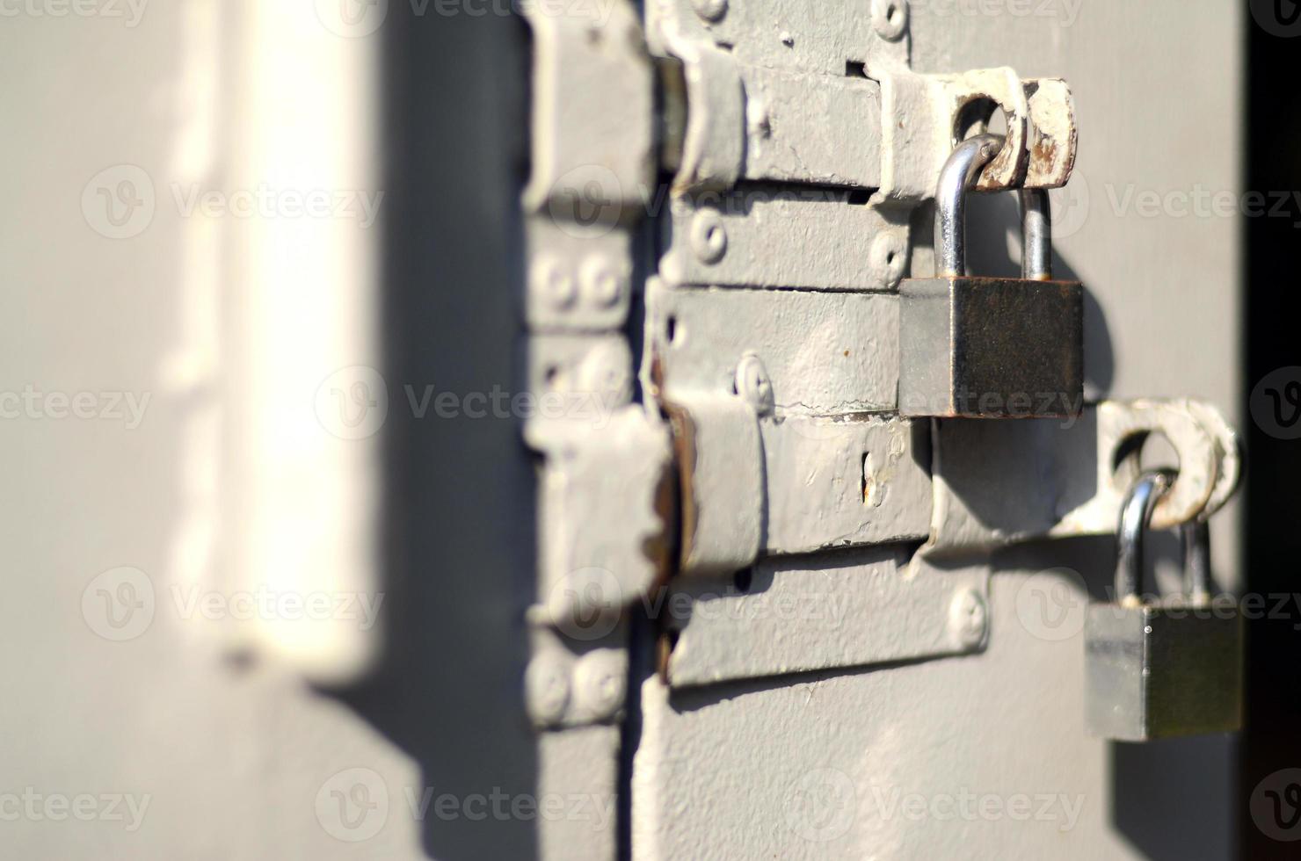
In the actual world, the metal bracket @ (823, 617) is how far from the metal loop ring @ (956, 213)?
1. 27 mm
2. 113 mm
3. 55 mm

2. 113 mm

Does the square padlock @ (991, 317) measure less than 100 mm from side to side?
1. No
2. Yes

2. Yes

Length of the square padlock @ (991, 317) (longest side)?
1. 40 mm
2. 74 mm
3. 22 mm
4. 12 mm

2. 74 mm

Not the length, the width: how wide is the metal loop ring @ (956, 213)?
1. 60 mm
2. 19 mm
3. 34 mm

3. 34 mm

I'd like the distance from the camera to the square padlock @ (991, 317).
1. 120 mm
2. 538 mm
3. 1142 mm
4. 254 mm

2. 538 mm

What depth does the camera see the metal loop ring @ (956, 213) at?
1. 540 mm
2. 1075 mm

1. 540 mm

